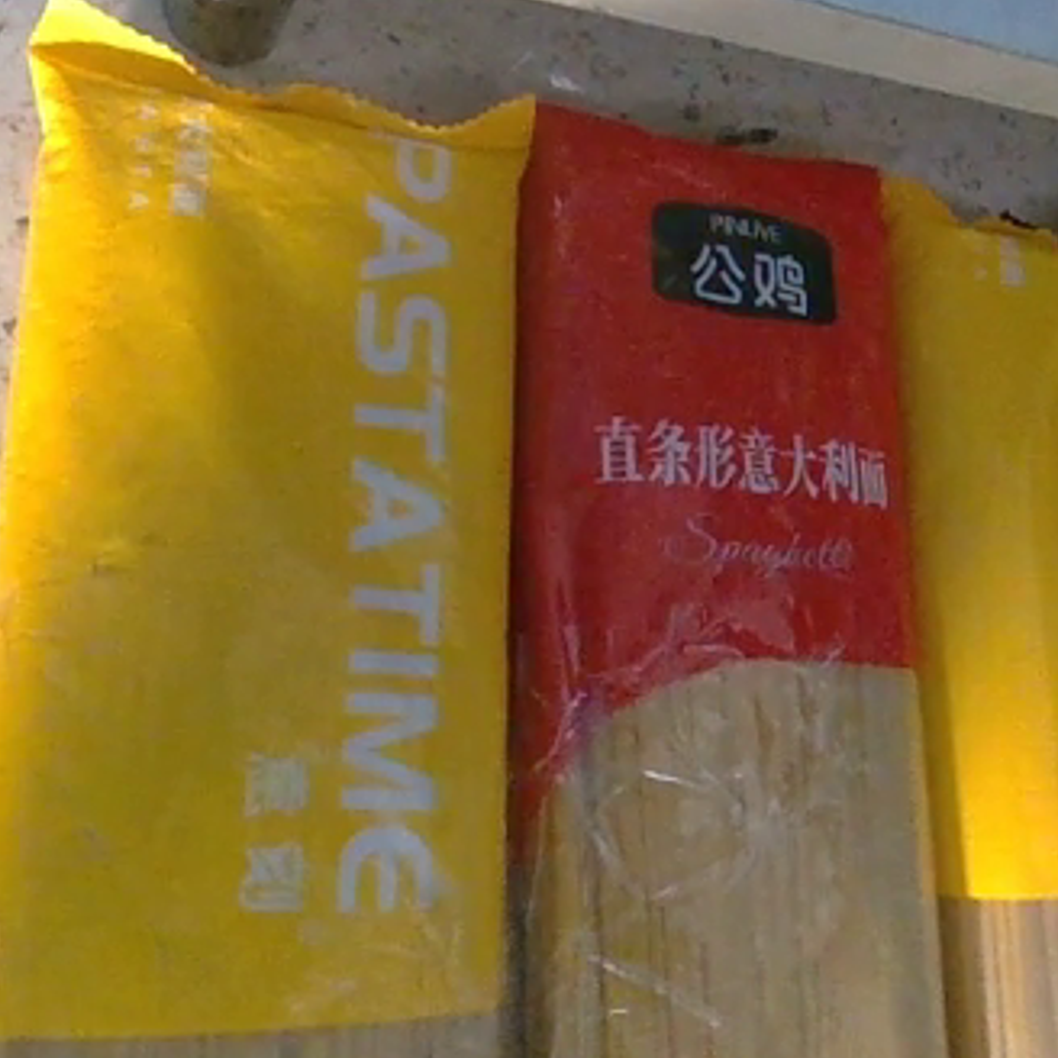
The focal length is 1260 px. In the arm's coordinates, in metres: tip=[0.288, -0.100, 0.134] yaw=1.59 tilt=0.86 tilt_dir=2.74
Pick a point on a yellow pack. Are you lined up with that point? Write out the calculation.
Yellow pack: pixel (233, 772)
Where the gripper would land if lowered straight down: (239, 865)
Error right in the picture ≈ -0.002 m
Error up in the picture ≈ 0.013 m
Picture right, in the arm's axes = (cos(yaw), sin(yaw)) = (cos(1.59), sin(1.59)) = (-0.019, 1.000)
Picture up, in the arm's axes = (-sin(yaw), cos(yaw)) = (-1.000, -0.019)
Move = error right × picture right + error up × picture up = -0.002 × (-0.019, 1.000) + 0.013 × (-1.000, -0.019) = (-0.013, -0.002) m
Goal = tip + move = (0.288, -0.100) + (-0.013, -0.002) = (0.275, -0.102) m
Distance to move = √((-0.013)² + (-0.002)²) = 0.013 m
Lined up (within 0.02 m)? 0.013 < 0.02, so yes
